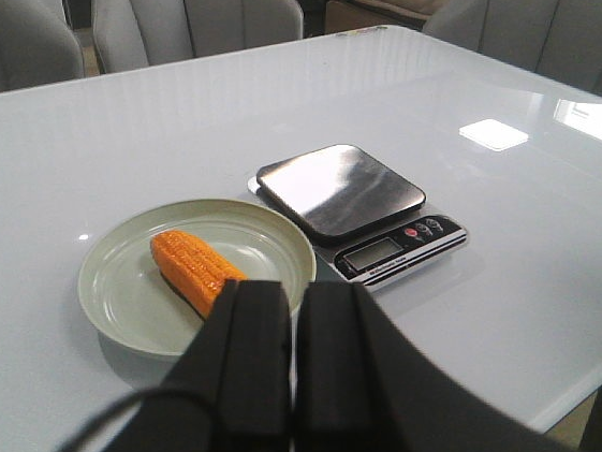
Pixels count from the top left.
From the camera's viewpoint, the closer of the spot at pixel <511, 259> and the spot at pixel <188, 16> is the spot at pixel <511, 259>.
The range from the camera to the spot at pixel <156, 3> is 114.3 cm.
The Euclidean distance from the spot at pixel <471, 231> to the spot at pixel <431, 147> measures 18.3 cm.
